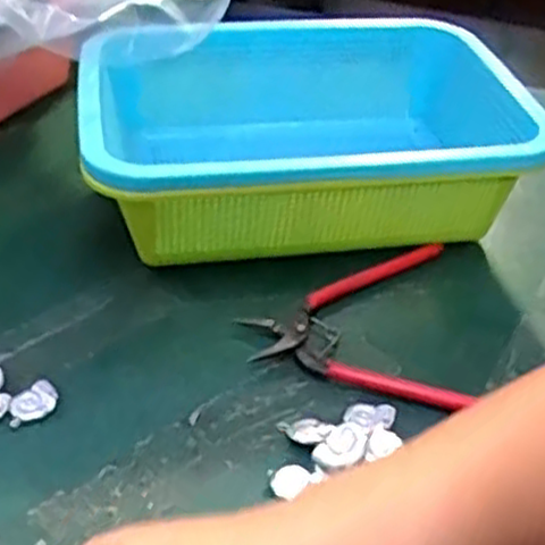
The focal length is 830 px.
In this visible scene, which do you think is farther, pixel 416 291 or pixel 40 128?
pixel 40 128

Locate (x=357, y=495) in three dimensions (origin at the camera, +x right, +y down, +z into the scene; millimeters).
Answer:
(27, 70, 263)

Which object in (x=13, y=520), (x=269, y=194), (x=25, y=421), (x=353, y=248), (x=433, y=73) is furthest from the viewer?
(x=433, y=73)

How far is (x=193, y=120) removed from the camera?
578 millimetres

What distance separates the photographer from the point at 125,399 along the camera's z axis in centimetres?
40.6

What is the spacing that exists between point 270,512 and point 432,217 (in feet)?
0.86

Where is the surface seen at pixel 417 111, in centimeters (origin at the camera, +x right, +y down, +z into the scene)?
(10.4, -11.6, 59.6)

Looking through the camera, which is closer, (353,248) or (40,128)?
(353,248)

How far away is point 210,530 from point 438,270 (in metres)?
0.27

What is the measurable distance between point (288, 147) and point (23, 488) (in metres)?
0.33

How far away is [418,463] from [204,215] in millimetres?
209

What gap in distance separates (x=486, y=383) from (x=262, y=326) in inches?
4.68

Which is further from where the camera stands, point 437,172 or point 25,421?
point 437,172

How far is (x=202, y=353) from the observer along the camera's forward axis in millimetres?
433

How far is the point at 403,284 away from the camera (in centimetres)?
47.5

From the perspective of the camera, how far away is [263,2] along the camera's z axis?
2039 millimetres

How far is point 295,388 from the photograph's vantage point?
0.41 meters

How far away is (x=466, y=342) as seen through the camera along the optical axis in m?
0.45

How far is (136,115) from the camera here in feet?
1.81

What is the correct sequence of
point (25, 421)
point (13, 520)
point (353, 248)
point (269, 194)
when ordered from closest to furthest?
point (13, 520) → point (25, 421) → point (269, 194) → point (353, 248)

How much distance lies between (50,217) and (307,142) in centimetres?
19.9

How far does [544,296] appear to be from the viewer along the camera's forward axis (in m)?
0.48

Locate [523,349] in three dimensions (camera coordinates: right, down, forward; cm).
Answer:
(13.4, 4.1, 44.2)
